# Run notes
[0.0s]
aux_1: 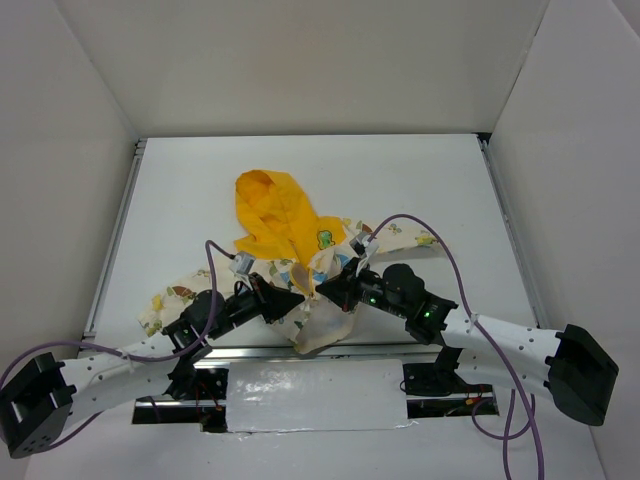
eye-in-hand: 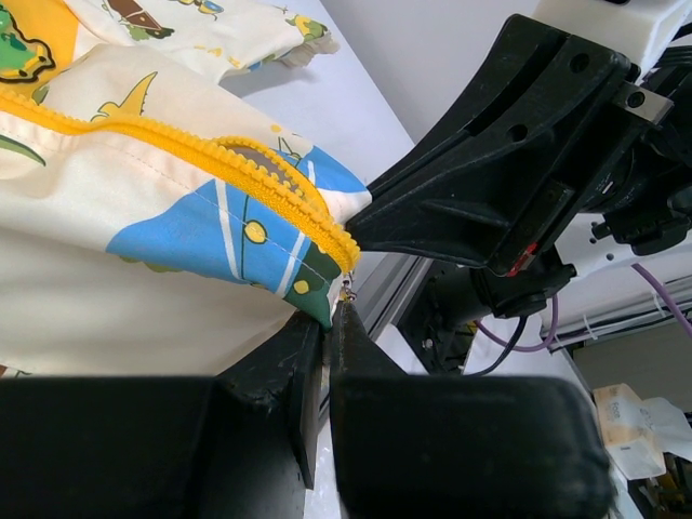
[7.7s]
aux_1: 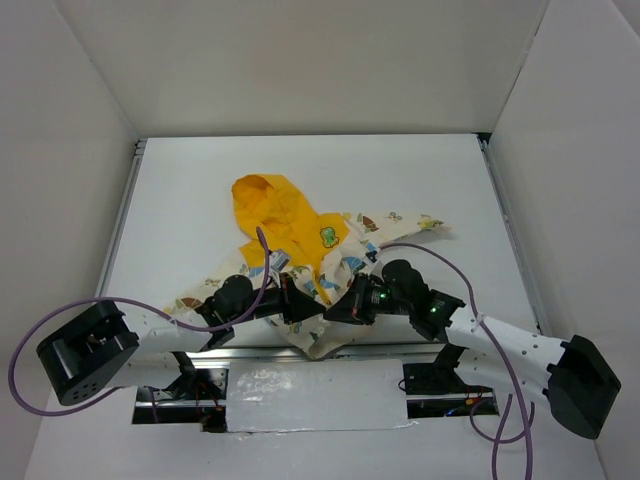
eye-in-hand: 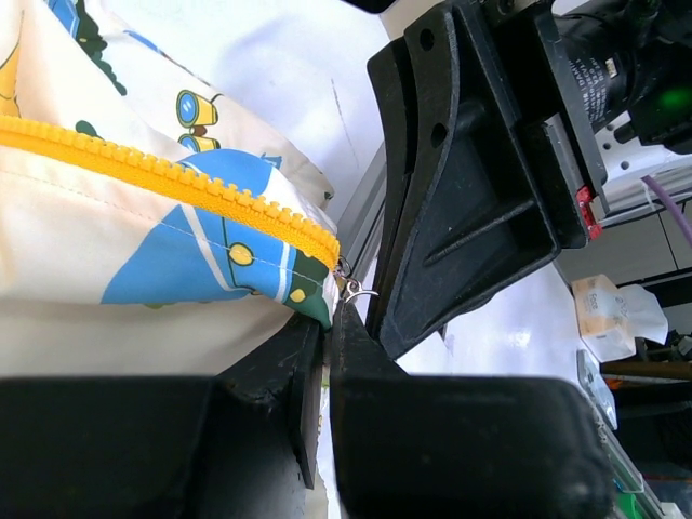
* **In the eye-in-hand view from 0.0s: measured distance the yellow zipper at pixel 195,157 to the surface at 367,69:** 69.1 centimetres
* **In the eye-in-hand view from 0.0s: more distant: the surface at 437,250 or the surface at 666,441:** the surface at 666,441
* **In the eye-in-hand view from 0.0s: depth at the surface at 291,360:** 9.1 centimetres
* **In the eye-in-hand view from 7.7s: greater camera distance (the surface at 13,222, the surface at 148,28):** the surface at 148,28
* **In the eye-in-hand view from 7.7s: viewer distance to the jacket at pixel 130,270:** 10.5 centimetres
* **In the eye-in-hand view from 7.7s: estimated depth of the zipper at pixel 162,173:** 10.1 centimetres
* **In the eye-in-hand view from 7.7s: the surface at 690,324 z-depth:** 322.3 centimetres
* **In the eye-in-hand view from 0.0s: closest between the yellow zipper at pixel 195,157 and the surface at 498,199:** the yellow zipper at pixel 195,157
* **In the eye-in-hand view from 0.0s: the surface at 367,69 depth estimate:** 72.2 centimetres
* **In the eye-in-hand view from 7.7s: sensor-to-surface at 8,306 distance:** 13.0 centimetres
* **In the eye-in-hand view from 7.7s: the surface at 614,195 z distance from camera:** 65.4 centimetres
